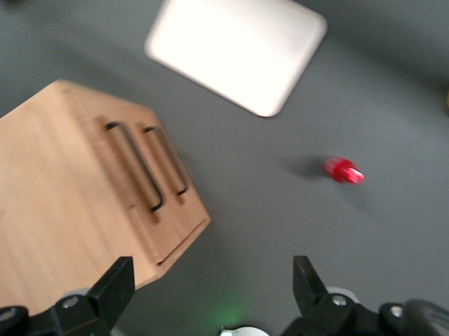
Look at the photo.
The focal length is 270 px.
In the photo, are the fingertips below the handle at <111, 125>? Yes.
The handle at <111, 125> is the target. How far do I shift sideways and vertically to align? Jog 7.7 inches left and 3.4 inches up.
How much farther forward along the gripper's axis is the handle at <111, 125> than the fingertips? About 13.0 inches along the axis.
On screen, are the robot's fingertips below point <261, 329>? No.
